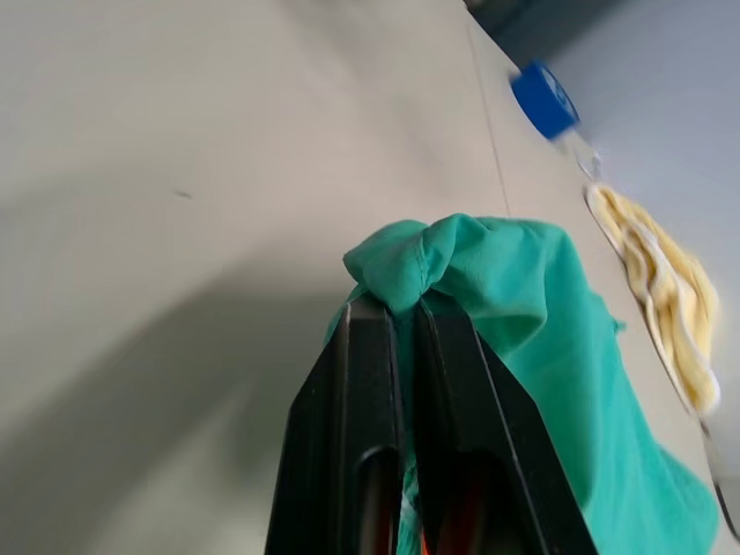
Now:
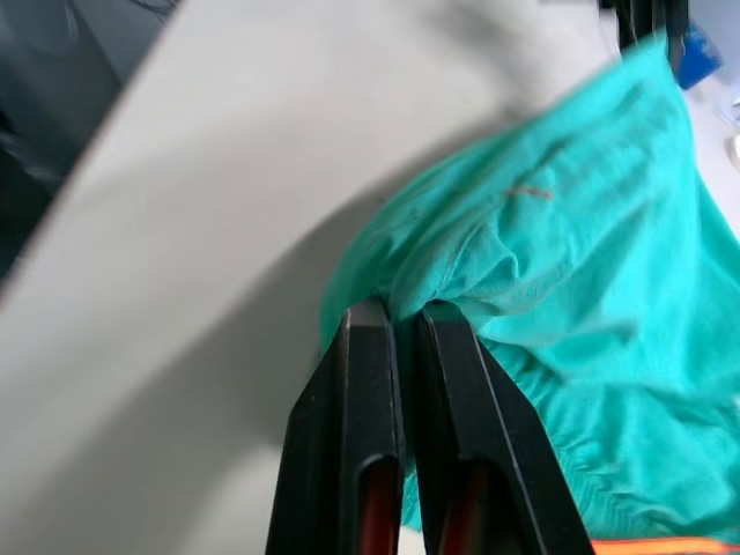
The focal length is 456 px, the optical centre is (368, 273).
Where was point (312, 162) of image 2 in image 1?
[115, 138]
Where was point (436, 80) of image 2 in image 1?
[298, 84]
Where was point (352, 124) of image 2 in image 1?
[180, 107]
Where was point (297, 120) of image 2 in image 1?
[105, 91]
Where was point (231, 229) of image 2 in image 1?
out of view
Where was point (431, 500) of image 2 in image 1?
on the gripper
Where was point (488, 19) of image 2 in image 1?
[369, 40]
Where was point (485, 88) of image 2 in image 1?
[353, 102]
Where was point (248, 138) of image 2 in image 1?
[24, 96]
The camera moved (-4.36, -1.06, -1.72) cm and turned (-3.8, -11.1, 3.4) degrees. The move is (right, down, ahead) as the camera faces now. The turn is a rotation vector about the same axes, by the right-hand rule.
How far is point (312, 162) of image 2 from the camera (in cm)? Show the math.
Same point in image 1: (115, 138)
Lens distortion: small
With the camera's turn undone = (115, 138) rotated by (3.8, 11.1, -3.4) degrees = (209, 129)
Parallax in x = 209 − 312 = -103 px
Pixels from centre = 209 − 368 = -159 px
Depth = (focal length × move right − pixels from centre × move ahead) / parallax = (456 × (-4.36) − (-159) × (-1.72)) / (-103) = (-1988.16 − 273.48) / (-103) = -2261.64 / (-103) = 22.0 cm
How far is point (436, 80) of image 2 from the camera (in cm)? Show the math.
Same point in image 1: (298, 84)
Lens distortion: small
With the camera's turn undone = (298, 84) rotated by (3.8, 11.1, -3.4) degrees = (374, 52)
Parallax in x = 374 − 436 = -62 px
Pixels from centre = 374 − 368 = 6 px
Depth = (focal length × move right − pixels from centre × move ahead) / parallax = (456 × (-4.36) − 6 × (-1.72)) / (-62) = (-1988.16 − (-10.32)) / (-62) = -1977.84 / (-62) = 31.9 cm
